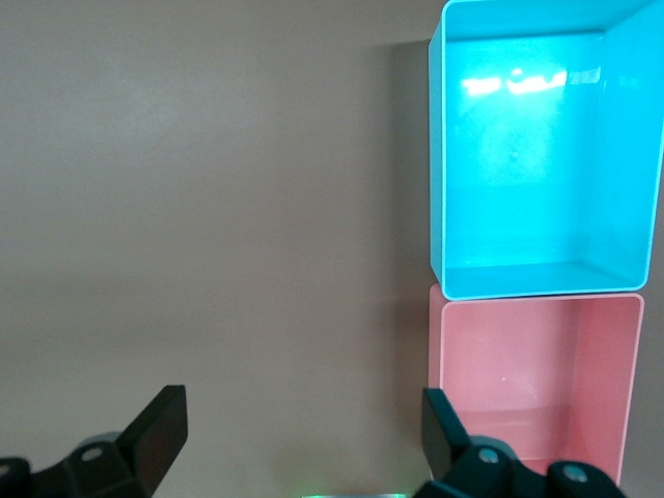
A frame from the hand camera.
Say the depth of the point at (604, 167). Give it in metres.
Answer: Somewhere near 0.513 m.
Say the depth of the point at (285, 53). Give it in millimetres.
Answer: 502 mm from the camera.
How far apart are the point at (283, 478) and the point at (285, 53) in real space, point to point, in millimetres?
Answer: Roughly 632 mm in a straight line.
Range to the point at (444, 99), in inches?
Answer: 16.8 in.
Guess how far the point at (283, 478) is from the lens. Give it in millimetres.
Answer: 642 mm, roughly.
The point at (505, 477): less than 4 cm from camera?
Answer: nope
